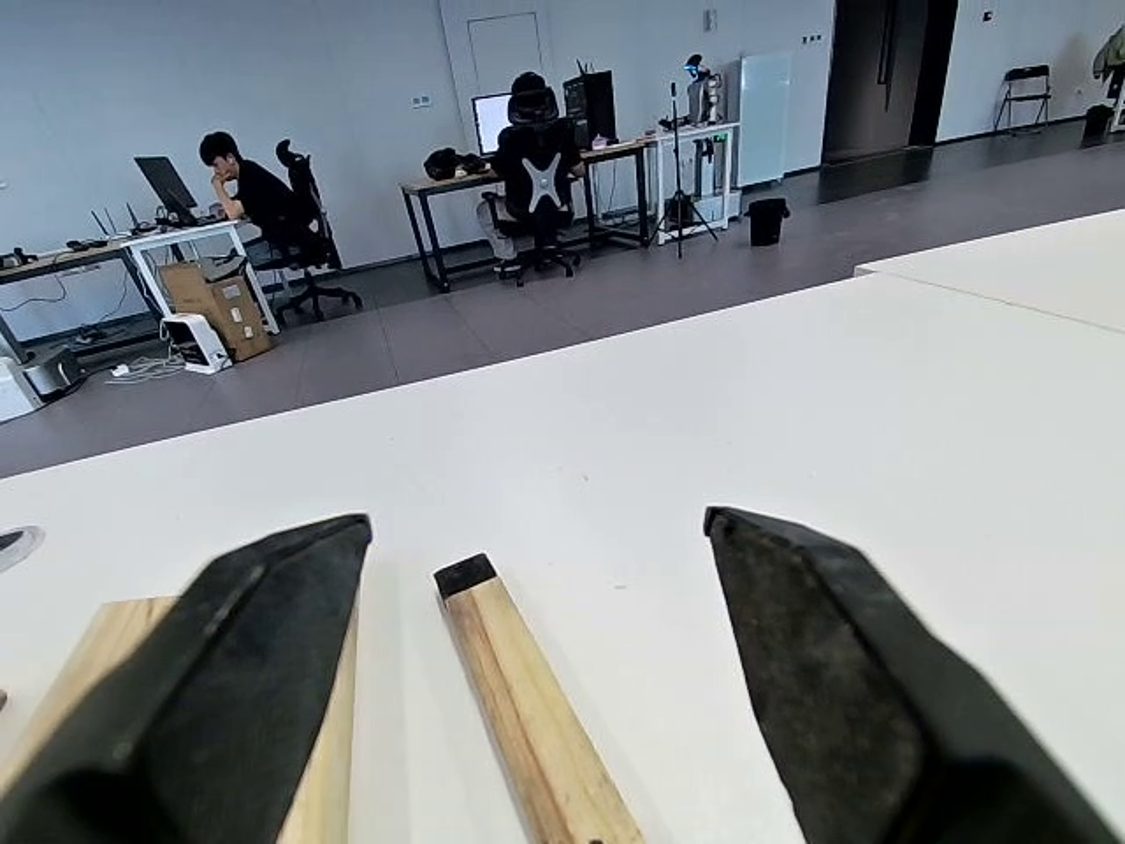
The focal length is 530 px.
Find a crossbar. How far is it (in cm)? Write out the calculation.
Location: (519, 705)
Endpoints: (493, 734), (565, 694)
Apparent size = √((565 - 493)² + (734 - 694)²) = 82 px
True size ≈ 2.5 cm
Depth = focal length · true size / apparent size = 530 · 2.5 / 82 = 16.2 cm
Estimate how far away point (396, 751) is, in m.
0.177
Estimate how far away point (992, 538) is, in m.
0.214
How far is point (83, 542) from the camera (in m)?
0.316
